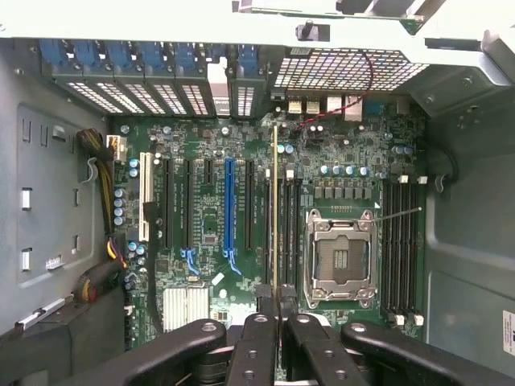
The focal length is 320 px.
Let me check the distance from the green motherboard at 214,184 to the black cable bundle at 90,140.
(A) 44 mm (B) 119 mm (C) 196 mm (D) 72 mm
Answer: B
